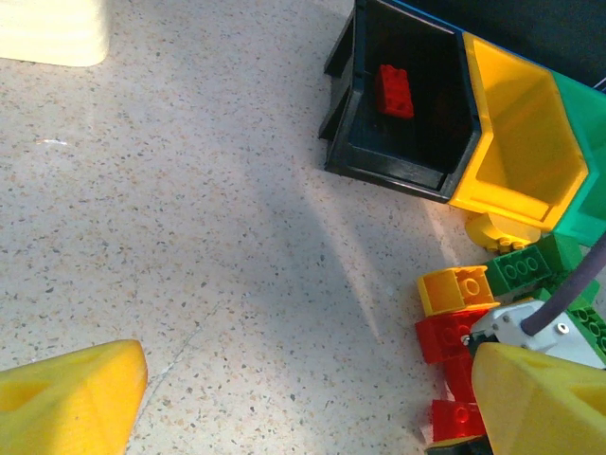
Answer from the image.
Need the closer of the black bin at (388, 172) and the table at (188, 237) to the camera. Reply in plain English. Weighing the black bin at (388, 172) against the table at (188, 237) for camera distance, the nearer is the table.
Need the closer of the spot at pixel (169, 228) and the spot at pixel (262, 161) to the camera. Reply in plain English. Weighing the spot at pixel (169, 228) against the spot at pixel (262, 161) for camera distance, the nearer is the spot at pixel (169, 228).
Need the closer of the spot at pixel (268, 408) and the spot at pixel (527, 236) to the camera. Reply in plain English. Weighing the spot at pixel (268, 408) against the spot at pixel (527, 236) for camera distance, the nearer is the spot at pixel (268, 408).
